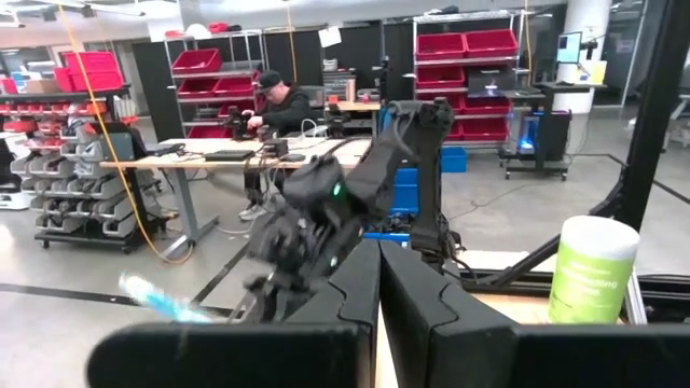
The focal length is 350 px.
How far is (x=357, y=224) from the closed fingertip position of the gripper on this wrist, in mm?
345

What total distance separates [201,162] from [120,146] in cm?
60.4

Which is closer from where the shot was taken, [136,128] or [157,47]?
[136,128]

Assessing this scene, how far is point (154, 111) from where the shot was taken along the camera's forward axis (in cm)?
526.1

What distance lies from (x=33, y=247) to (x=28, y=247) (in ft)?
0.16

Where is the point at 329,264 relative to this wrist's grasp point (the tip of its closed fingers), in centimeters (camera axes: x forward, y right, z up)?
(30.2, -3.2, -6.0)

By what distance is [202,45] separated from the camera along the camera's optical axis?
5.01 meters

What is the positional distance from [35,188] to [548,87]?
4.80 meters

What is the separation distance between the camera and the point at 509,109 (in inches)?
164.85

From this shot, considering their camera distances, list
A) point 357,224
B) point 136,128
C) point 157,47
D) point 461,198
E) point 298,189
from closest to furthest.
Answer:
1. point 298,189
2. point 357,224
3. point 136,128
4. point 461,198
5. point 157,47

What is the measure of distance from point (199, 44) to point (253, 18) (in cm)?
86.3

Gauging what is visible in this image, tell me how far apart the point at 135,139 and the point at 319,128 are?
51.77 inches

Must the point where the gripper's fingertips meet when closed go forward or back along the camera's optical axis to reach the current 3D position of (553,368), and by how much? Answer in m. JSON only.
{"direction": "back", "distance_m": 0.075}

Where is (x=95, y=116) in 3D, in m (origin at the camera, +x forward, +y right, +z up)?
(2.460, -1.797, 0.571)

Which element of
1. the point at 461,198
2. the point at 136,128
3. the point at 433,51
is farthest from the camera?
the point at 433,51

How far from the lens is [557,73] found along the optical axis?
3.70 m

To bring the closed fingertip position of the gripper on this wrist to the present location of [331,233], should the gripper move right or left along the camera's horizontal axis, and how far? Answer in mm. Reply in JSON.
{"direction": "left", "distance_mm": 30}

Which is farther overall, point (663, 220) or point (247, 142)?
point (663, 220)

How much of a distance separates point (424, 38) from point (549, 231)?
2.88 metres

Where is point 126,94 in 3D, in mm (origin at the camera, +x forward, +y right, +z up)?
(2781, -1778, 827)

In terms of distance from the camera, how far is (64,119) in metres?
2.58

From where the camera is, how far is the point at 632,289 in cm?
65.9

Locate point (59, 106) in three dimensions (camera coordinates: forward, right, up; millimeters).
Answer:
(2531, -2112, 668)

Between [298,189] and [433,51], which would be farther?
[433,51]

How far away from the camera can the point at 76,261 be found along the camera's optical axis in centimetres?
273.0

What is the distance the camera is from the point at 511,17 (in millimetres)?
4327

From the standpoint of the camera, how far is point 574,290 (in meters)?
0.60
